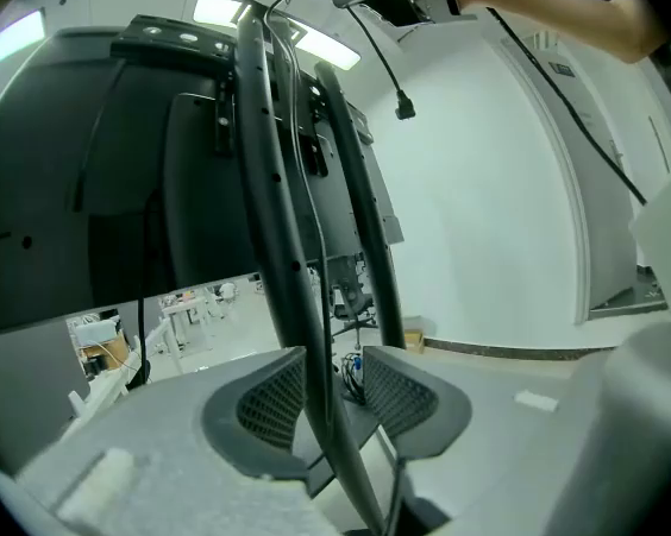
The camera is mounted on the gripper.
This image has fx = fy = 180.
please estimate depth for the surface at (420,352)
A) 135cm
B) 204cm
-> A
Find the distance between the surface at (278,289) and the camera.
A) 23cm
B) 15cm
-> B
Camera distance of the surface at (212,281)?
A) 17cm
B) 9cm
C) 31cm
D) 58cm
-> A
